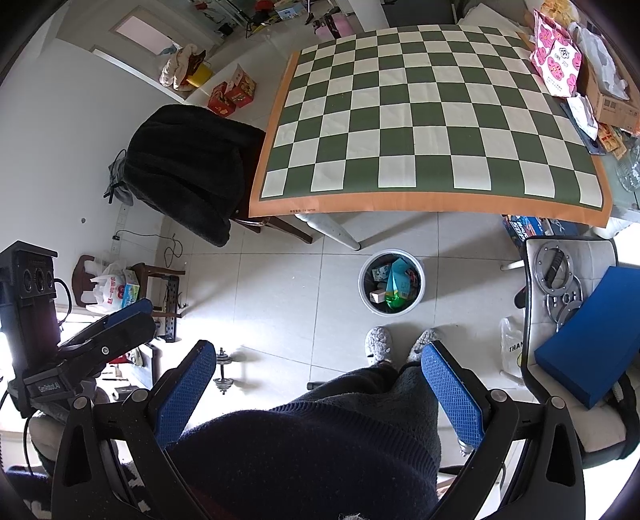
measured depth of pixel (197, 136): 0.91 meters
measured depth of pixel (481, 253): 0.96 meters
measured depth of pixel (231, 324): 1.56 meters
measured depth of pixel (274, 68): 1.90 meters
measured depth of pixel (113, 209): 1.53 meters
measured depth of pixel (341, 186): 0.49 meters
